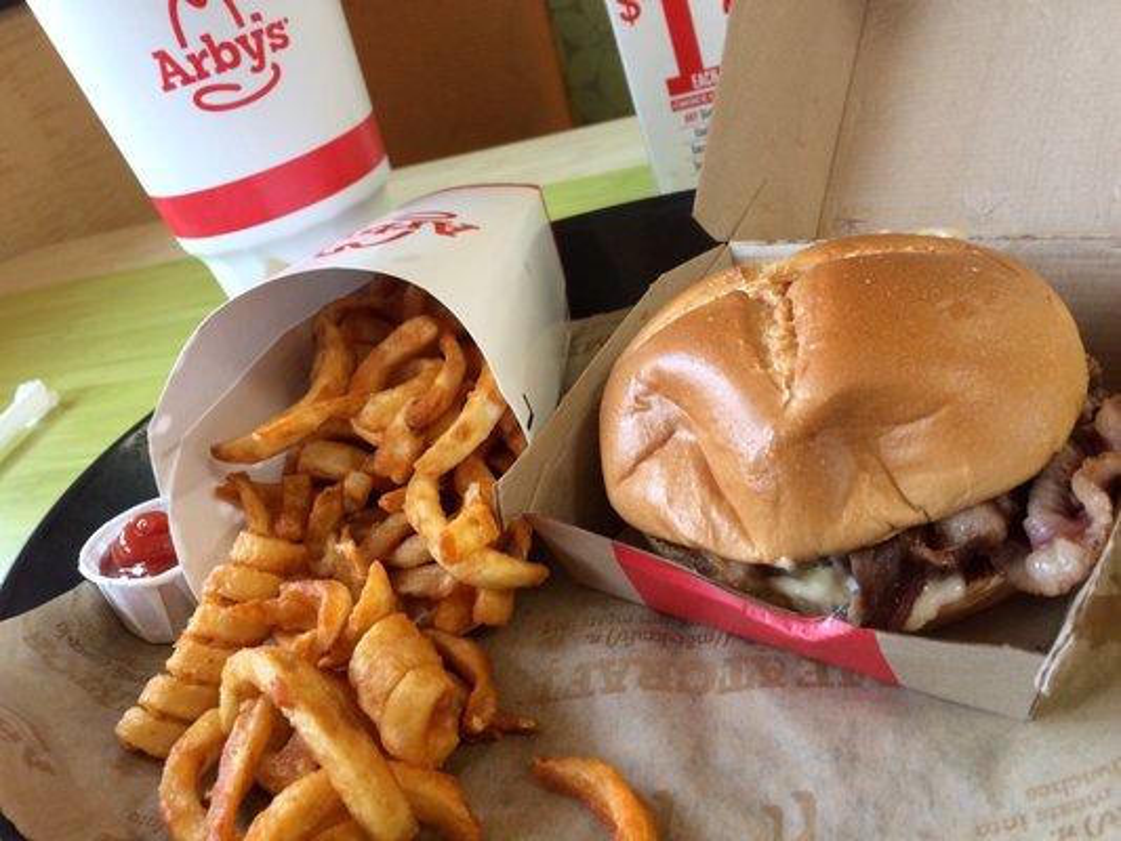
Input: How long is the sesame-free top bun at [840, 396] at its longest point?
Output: 0.112 meters, roughly.
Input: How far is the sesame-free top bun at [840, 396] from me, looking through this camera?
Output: Around 0.385 meters.
